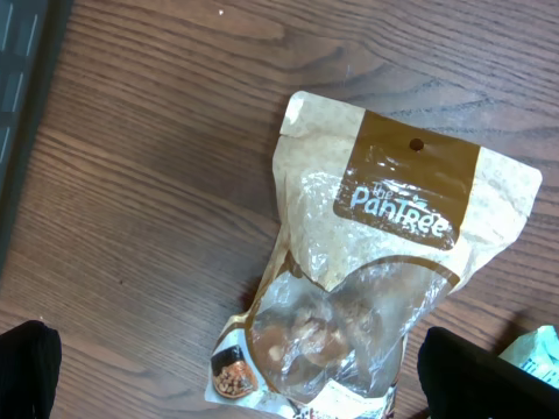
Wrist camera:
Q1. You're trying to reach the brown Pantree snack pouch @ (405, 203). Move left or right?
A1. Right.

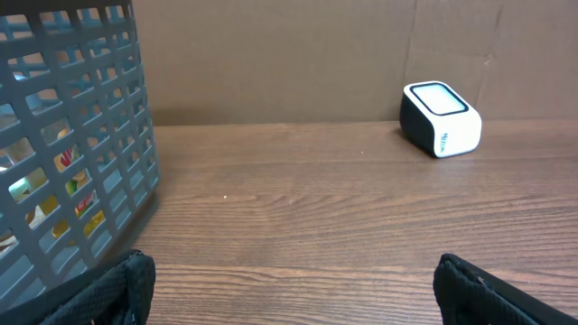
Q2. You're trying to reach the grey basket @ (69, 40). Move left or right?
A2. Left.

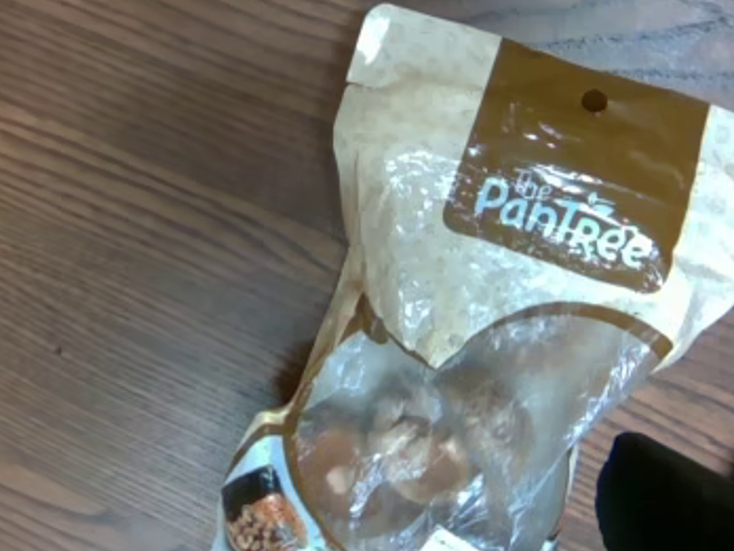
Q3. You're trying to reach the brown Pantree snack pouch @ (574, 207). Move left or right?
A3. Right.

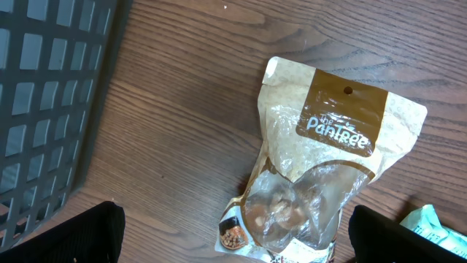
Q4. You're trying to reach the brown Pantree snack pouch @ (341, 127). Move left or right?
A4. Right.

